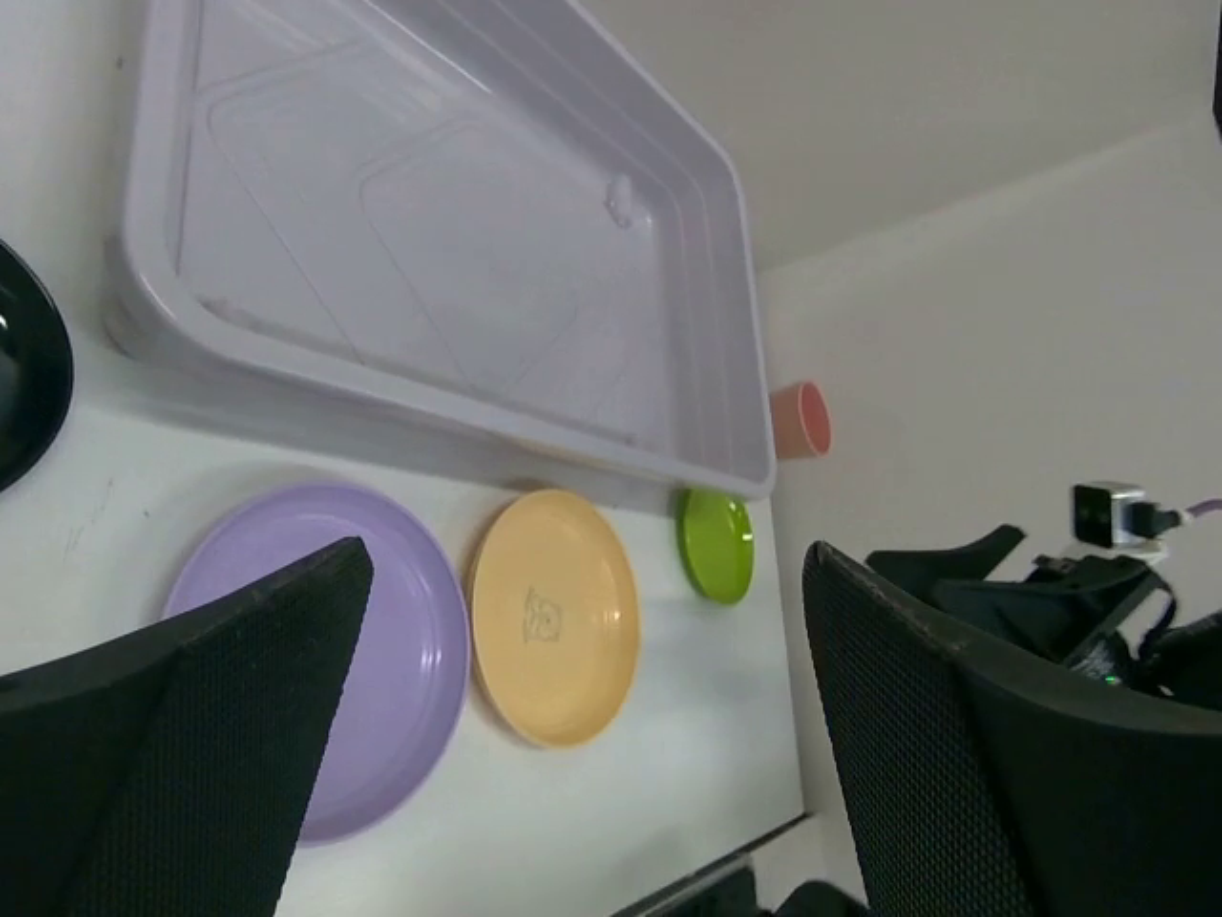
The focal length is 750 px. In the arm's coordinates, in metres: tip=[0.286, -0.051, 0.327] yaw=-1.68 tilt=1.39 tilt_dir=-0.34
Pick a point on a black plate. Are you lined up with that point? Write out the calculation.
Black plate: pixel (35, 352)
Going straight down, the gripper lands at: (31, 665)
Gap right in the picture ≈ -0.039 m
Gap up in the picture ≈ 0.134 m
Picture right, in the arm's axes = (cos(yaw), sin(yaw)) = (cos(-1.68), sin(-1.68)) = (-0.109, -0.994)
Picture up, in the arm's axes = (-sin(yaw), cos(yaw)) = (0.994, -0.109)
Move = gap right × picture right + gap up × picture up = -0.039 × (-0.109, -0.994) + 0.134 × (0.994, -0.109) = (0.137, 0.024) m
Goal = tip + move = (0.286, -0.051) + (0.137, 0.024) = (0.423, -0.027) m
Length of the move = √(0.137² + 0.024²) = 0.139 m
Lined up (within 0.02 m)? 0.139 ≥ 0.02, so no
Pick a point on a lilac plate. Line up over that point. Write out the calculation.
Lilac plate: pixel (405, 688)
Going straight down, the gripper lands at: (31, 665)
Gap right in the picture ≈ 0.201 m
Gap up in the picture ≈ 0.008 m (measured parallel to the ground, though from here the point appears below the landing spot)
Picture right, in the arm's axes = (cos(yaw), sin(yaw)) = (cos(-1.68), sin(-1.68)) = (-0.109, -0.994)
Picture up, in the arm's axes = (-sin(yaw), cos(yaw)) = (0.994, -0.109)
Move = gap right × picture right + gap up × picture up = 0.201 × (-0.109, -0.994) + 0.008 × (0.994, -0.109) = (-0.014, -0.201) m
Goal = tip + move = (0.286, -0.051) + (-0.014, -0.201) = (0.272, -0.252) m
Length of the move = √((-0.014)² + (-0.201)²) = 0.201 m
Already lined up (within 0.02 m)? 0.201 ≥ 0.02, so no
